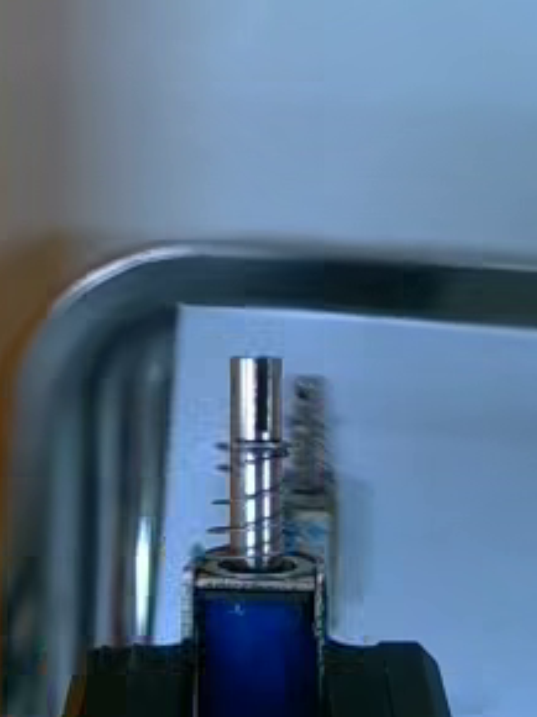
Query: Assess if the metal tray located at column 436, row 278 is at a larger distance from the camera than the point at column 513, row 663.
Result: no
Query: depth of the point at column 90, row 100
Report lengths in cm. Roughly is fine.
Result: about 20cm
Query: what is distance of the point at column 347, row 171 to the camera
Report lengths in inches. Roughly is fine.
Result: about 8in
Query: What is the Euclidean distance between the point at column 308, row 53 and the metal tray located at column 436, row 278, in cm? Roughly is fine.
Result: about 6cm
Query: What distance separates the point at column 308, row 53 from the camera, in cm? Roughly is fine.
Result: about 20cm
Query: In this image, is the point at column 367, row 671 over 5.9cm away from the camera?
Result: yes
